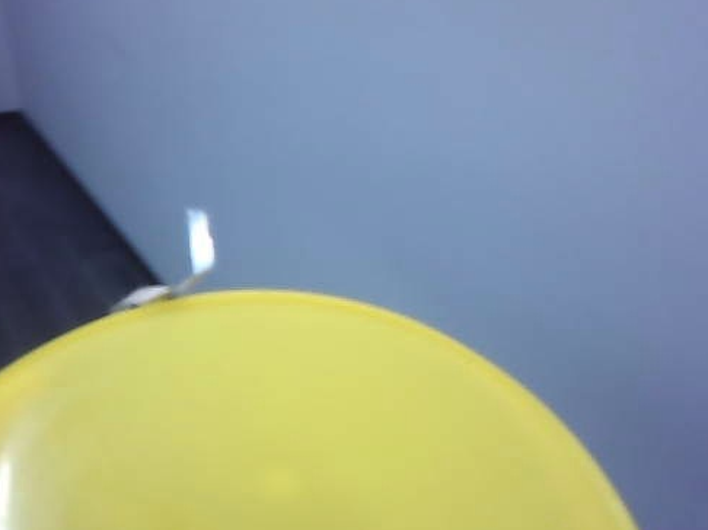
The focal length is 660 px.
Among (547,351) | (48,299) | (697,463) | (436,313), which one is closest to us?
(697,463)

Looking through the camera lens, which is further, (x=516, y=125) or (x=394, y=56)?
(x=394, y=56)

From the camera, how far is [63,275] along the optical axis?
2102 millimetres

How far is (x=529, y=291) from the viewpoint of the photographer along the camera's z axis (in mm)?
710

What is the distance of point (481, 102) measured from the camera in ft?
2.32

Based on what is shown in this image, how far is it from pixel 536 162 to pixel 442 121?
13.8cm

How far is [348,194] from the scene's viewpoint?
941 millimetres

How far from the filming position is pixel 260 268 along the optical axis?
4.088ft

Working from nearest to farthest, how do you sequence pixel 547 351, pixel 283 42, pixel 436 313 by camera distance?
pixel 547 351, pixel 436 313, pixel 283 42

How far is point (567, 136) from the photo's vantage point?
2.072ft

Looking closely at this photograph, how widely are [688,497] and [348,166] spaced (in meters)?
0.56

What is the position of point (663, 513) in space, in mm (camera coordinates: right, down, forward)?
(293, 236, 639)

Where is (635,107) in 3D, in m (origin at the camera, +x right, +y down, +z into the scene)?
(0.234, -0.131, 0.572)

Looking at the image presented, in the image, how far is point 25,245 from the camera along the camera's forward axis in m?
2.26

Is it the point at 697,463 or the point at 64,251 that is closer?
the point at 697,463

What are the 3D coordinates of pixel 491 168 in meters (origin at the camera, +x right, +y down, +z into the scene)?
(0.145, -0.102, 0.714)

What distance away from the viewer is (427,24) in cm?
74.7

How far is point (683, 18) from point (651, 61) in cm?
3.8

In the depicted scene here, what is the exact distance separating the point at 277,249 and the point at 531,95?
0.61 metres

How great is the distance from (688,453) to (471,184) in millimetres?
338

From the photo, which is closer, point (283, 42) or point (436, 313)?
point (436, 313)

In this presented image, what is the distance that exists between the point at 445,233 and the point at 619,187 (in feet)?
0.76

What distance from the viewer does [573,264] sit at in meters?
0.66
